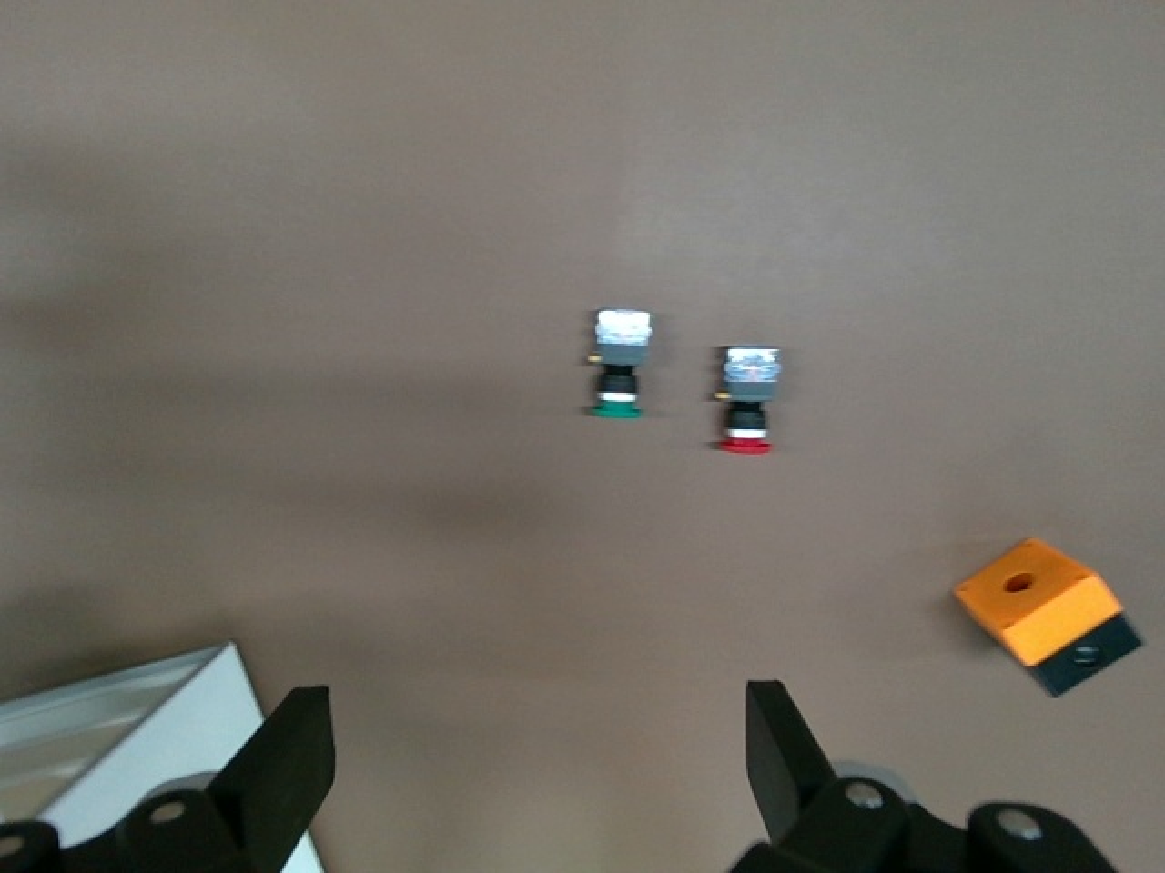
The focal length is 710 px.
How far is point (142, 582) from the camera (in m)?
0.59
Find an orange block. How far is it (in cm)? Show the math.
Location: (1033, 599)
Edge pixels: (990, 632), (1085, 568)
Apparent size = √((1085 − 990)² + (632 − 568)²) = 115 px
Physical size ≈ 7.6 cm
Depth = focal length × physical size ÷ apparent size = 710 × 7.6 ÷ 115 = 46.9 cm
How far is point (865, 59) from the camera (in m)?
0.47
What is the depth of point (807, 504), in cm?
54.4
